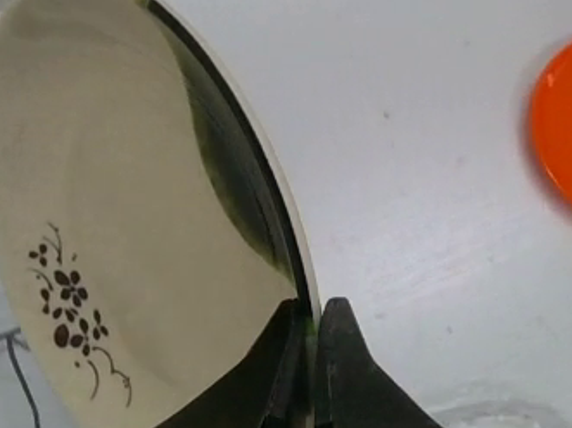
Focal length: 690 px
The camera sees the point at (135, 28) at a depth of 16 cm.
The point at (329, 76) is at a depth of 49 cm.
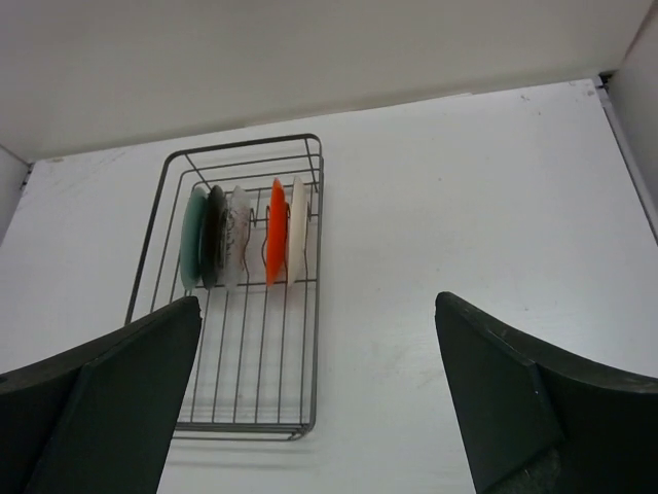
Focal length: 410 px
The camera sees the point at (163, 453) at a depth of 12 cm.
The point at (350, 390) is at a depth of 53 cm.
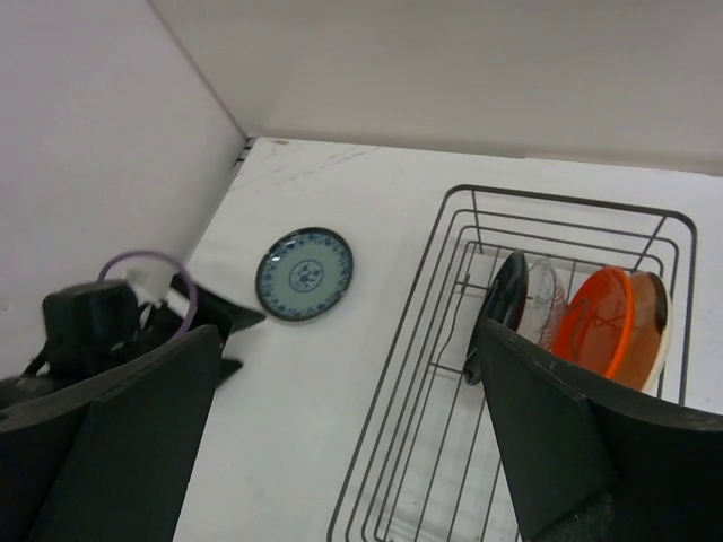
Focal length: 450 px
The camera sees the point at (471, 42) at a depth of 52 cm.
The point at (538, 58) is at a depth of 51 cm.
